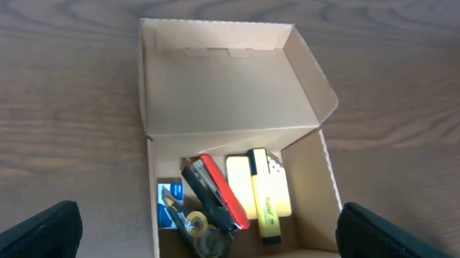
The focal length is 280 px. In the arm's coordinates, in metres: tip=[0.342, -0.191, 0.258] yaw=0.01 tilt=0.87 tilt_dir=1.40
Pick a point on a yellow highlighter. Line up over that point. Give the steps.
Yellow highlighter: at (261, 178)
Going straight down, the gripper lands at: (158, 230)
Offset right in the image ≈ 0.121 m
Offset up in the image ≈ 0.062 m
Image right, in the arm's axes = (cos(yaw), sin(yaw)) = (cos(0.01), sin(0.01)) = (1.000, 0.010)
Image up, in the arm's axes = (-sin(yaw), cos(yaw)) = (-0.010, 1.000)
Move = offset right × image right + offset up × image up = 0.121 × (1.000, 0.010) + 0.062 × (-0.010, 1.000) = (0.120, 0.063) m
Goal = tip + move = (0.342, -0.191) + (0.120, 0.063) = (0.462, -0.128) m
Distance to move = √(0.120² + 0.063²) = 0.136 m
Lined up already (within 0.02 m)? 0.136 ≥ 0.02, so no
